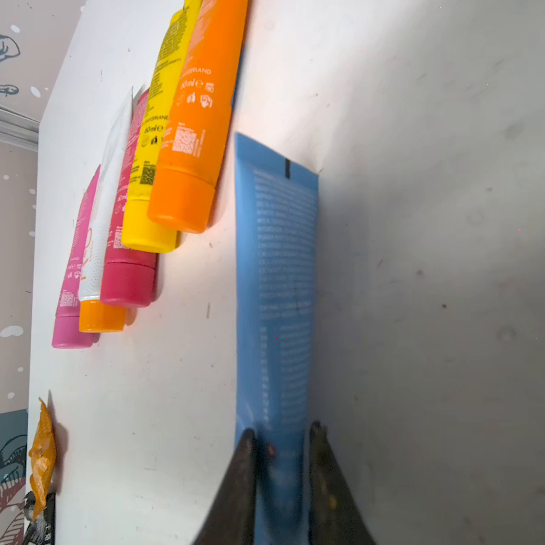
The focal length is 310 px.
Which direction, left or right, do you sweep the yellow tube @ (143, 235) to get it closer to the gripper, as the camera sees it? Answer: right
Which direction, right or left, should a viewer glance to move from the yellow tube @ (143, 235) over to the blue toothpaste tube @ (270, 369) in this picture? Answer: right
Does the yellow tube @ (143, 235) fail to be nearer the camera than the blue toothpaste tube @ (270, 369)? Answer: yes
